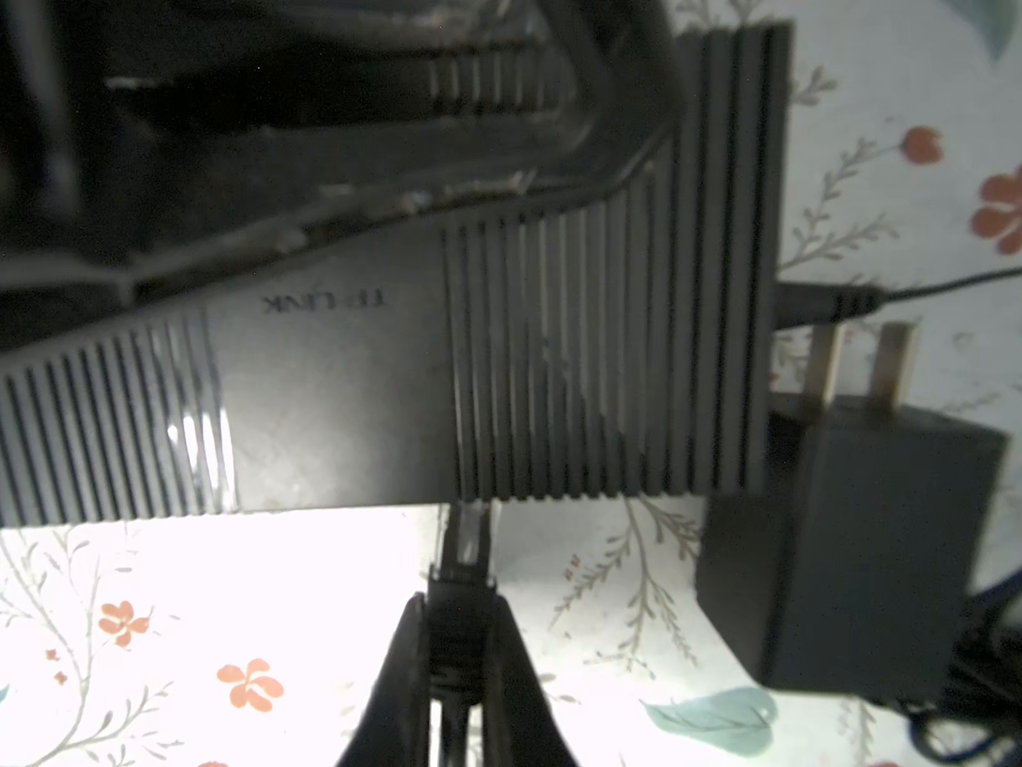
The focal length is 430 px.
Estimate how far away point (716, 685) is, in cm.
10.8
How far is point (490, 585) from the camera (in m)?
0.086
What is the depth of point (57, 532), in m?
0.107
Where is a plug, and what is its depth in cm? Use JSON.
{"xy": [832, 560], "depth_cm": 7.4}
